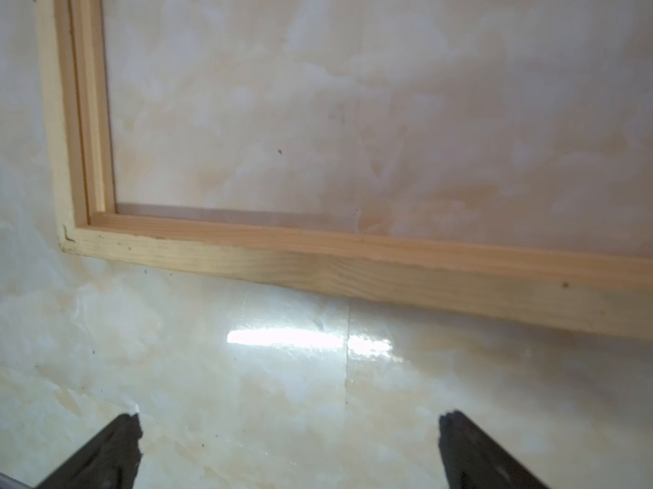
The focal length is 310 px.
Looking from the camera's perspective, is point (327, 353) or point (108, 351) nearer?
point (327, 353)

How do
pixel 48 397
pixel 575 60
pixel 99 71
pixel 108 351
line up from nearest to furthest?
pixel 575 60 < pixel 99 71 < pixel 108 351 < pixel 48 397

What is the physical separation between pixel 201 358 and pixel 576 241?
16.6 cm

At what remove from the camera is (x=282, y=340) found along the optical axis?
146 mm

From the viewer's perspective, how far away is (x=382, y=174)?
0.125m

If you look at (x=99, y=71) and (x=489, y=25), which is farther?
(x=99, y=71)

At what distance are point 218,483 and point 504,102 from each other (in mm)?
218

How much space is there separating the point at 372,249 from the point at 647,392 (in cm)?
9.8

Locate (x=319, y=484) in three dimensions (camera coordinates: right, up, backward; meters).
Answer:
(-0.004, -0.112, -0.153)

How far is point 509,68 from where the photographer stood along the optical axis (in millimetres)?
111

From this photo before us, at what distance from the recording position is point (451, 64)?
0.376 ft

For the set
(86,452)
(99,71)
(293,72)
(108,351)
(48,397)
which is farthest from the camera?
(48,397)

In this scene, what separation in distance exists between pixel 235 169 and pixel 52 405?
22.1cm

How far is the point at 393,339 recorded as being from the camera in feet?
0.437

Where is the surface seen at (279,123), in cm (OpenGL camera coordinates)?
(-2.1, 4.8, -13.2)

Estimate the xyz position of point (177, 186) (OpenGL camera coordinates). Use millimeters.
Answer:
(-75, 27, -149)

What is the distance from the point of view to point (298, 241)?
12.7cm

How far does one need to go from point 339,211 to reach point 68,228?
5.63 inches

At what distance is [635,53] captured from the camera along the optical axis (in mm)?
104

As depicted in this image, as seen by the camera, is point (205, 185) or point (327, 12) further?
point (205, 185)

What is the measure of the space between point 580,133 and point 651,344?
0.221ft

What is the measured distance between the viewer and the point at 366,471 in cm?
14.5

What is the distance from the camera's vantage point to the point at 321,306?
5.46 inches
